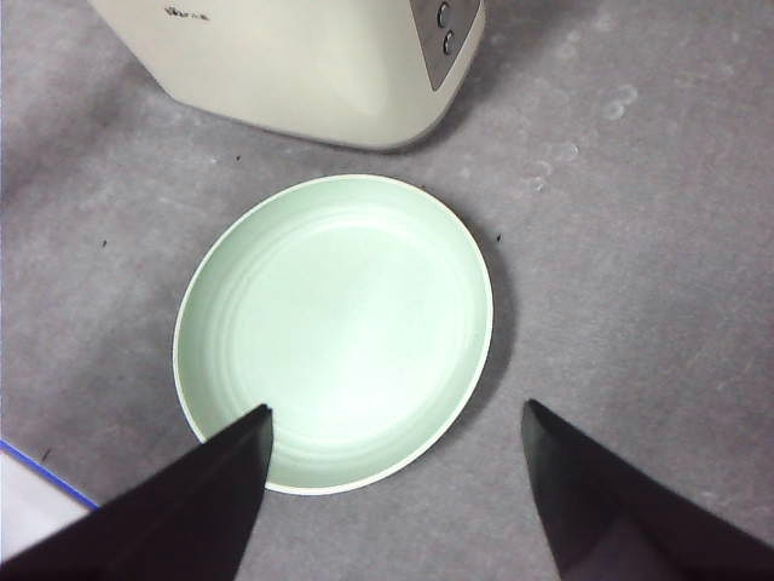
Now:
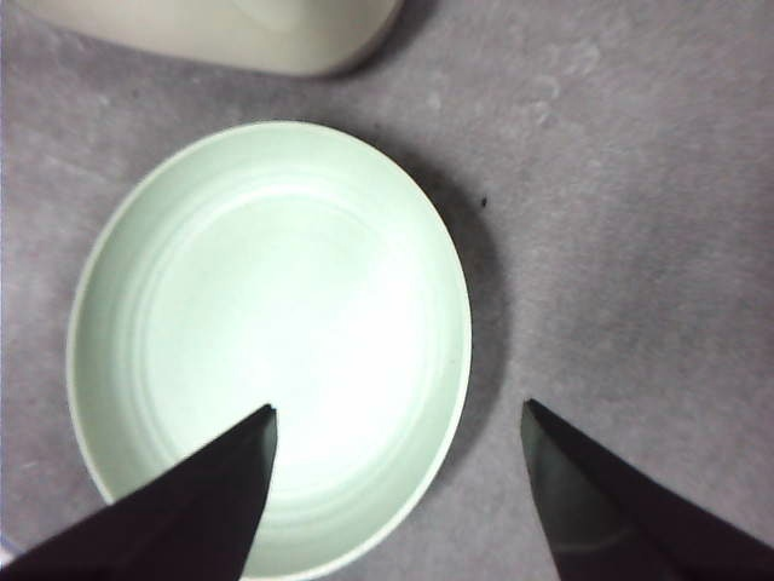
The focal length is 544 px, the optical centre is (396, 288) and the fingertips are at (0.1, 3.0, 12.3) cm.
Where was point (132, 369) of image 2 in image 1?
[220, 349]
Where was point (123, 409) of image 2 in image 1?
[211, 376]
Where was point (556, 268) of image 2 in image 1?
[549, 282]
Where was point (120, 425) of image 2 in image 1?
[207, 387]
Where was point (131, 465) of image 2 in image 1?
[214, 417]
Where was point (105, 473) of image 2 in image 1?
[197, 418]
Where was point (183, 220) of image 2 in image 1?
[272, 243]
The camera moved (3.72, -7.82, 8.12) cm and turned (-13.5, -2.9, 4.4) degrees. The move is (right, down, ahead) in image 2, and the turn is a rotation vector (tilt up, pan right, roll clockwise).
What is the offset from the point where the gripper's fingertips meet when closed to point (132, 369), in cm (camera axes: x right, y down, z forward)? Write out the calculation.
Same point in image 1: (220, 349)
Lens distortion: small
With the camera's turn undone = (220, 349) rotated by (13.5, 2.9, -4.4) degrees = (250, 232)
Shift in y = 232 − 369 = -137 px
Pixels from centre = 232 − 288 = -56 px
Depth = (focal length × move down − pixels from centre × move ahead) ÷ shift = (544 × (-7.82) − (-56) × 8.12) ÷ (-137) = (-4254.08 − (-454.72)) ÷ (-137) = -3799.36 ÷ (-137) = 27.7 cm
Right of the camera = (x − centre x) × depth ÷ focal length = (132 − 396) × 27.7 ÷ 544 = -13.4 cm
Down from the camera = (y − centre y) × depth ÷ focal length = (369 − 288) × 27.7 ÷ 544 = 4.1 cm
Offset = (right, down, depth) − fingertips = (-13.4, 4.1, 27.7) − (0.1, 3.0, 12.3) = (-13.5, 1.1, 15.4) cm
Is that point where the fingertips would close? no
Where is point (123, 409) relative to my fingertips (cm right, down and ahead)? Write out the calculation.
Same point in image 1: (211, 376)
Lens distortion: small
With the camera's turn undone = (211, 376) rotated by (13.5, 2.9, -4.4) degrees = (246, 259)
Shift in y = 259 − 409 = -150 px
Pixels from centre = 259 − 288 = -29 px
Depth = (focal length × move down − pixels from centre × move ahead) ÷ shift = (544 × (-7.82) − (-29) × 8.12) ÷ (-150) = (-4254.08 − (-235.48)) ÷ (-150) = -4018.6 ÷ (-150) = 26.8 cm
Right of the camera ≈ -13.3 cm
Down from the camera ≈ 5.9 cm
Offset = (right, down, depth) − fingertips = (-13.3, 5.9, 26.8) − (0.1, 3.0, 12.3) = (-13.4, 2.9, 14.5) cm
Is that point where the fingertips would close? no
